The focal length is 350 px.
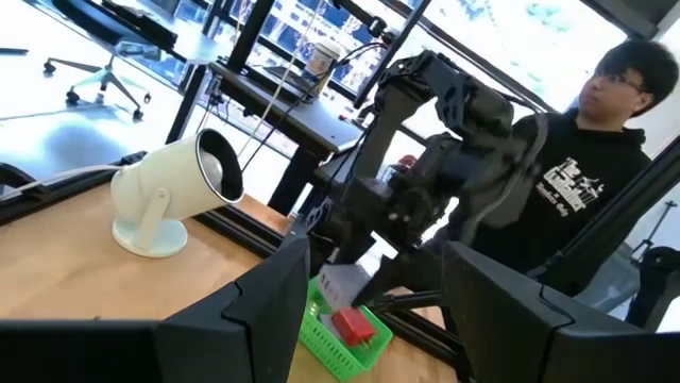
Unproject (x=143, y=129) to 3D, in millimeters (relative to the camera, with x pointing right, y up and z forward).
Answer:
(-1450, 479, 2486)

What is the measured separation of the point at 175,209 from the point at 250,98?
0.588 m

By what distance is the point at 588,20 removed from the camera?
114.76 inches

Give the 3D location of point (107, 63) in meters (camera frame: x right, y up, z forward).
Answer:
(-1.785, 0.999, 2.582)

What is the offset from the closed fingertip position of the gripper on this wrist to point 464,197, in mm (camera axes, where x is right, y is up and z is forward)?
(99, 17, 198)

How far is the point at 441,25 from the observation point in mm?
3120

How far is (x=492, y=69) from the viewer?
3198 millimetres

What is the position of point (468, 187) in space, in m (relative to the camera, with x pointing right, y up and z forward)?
(0.110, 0.006, 0.304)

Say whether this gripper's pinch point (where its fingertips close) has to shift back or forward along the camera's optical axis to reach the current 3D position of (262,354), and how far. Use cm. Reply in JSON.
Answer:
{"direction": "back", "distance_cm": 4.4}

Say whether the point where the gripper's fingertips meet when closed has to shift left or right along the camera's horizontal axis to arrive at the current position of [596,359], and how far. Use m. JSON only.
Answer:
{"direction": "right", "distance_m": 0.026}

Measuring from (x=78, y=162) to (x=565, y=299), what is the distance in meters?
2.332

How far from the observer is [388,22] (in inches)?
40.63

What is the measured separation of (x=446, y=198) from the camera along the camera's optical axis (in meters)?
0.357

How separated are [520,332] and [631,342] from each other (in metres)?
0.024

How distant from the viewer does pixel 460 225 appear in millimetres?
319

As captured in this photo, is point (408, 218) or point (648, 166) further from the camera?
point (648, 166)

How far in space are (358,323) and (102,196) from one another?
0.447 m

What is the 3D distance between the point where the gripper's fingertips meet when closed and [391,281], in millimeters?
261

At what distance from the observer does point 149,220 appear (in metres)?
0.455

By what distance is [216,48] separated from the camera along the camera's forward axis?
7.008 ft

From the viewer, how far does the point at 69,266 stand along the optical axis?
413 mm

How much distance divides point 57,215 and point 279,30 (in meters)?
3.134

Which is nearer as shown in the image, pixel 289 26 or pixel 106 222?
pixel 106 222

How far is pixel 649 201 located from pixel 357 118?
998mm

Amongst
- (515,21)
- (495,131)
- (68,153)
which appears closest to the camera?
(495,131)

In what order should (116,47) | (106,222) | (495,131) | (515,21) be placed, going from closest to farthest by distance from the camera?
(495,131), (106,222), (116,47), (515,21)
